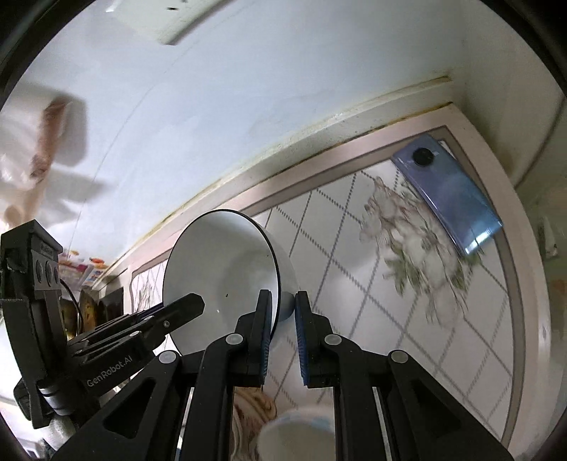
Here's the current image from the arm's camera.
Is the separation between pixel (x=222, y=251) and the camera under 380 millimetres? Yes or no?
yes
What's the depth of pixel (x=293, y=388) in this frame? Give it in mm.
It's about 234 millimetres away.
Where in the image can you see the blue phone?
(x=450, y=198)
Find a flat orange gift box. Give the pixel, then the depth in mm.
I can't tell, because I don't see any flat orange gift box.
